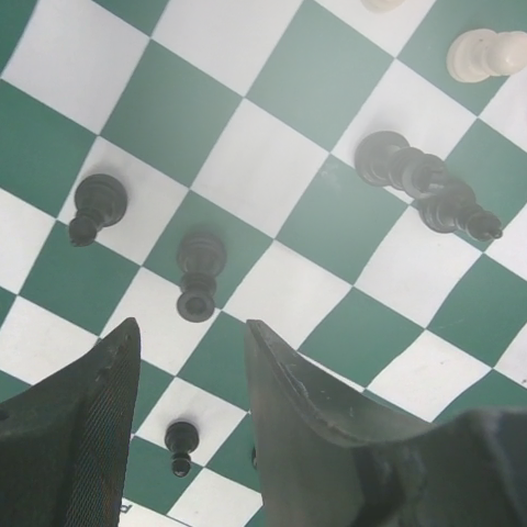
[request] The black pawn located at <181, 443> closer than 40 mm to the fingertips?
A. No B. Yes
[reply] A.
